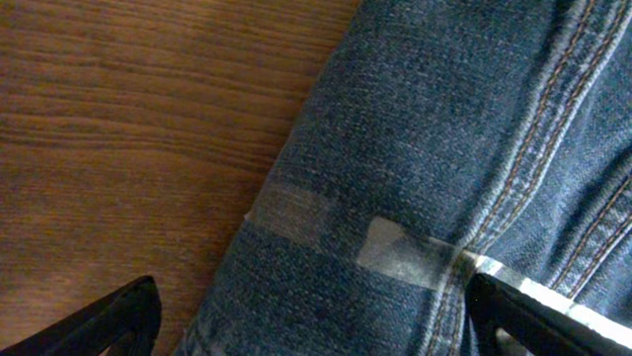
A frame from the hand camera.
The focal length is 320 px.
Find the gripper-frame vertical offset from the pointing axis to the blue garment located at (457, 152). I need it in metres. It's 0.034 m up.
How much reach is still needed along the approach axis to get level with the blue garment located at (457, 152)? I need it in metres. 0.027 m in the pointing direction.
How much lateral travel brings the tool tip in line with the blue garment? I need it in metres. Best guess: 0.047 m right.
